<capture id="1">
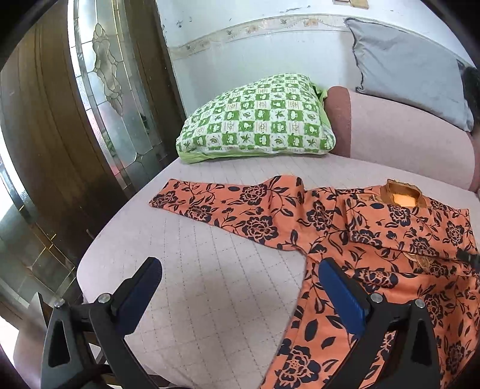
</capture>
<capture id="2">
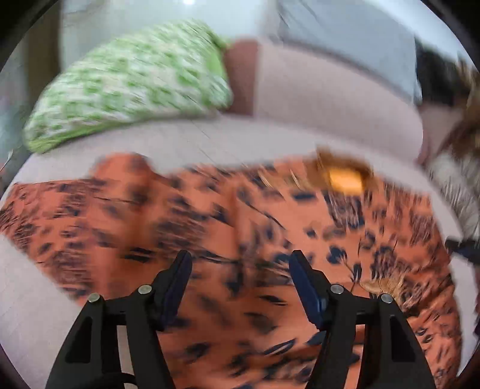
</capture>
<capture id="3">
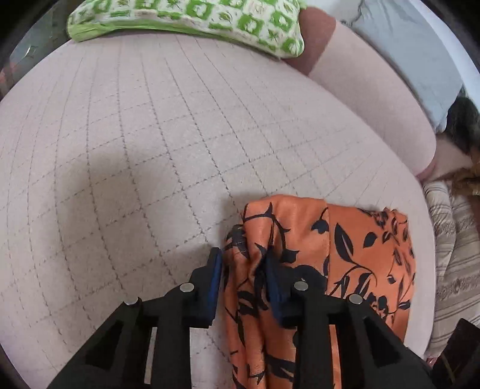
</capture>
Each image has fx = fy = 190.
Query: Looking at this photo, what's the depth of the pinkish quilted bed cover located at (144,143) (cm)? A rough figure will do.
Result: 11
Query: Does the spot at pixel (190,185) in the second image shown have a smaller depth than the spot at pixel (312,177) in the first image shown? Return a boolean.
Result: true
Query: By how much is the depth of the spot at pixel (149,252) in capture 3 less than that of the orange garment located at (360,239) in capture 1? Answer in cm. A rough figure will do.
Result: 19
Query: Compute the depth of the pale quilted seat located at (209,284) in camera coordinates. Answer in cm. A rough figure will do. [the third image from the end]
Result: 29
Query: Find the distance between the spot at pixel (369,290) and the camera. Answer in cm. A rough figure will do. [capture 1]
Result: 21
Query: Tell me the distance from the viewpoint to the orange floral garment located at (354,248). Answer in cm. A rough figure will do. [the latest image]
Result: 11
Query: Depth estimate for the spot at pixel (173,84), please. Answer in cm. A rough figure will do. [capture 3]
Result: 15
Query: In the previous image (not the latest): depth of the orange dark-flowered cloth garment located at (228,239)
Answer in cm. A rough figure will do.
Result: 18
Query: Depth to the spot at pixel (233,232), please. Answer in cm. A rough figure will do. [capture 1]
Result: 36
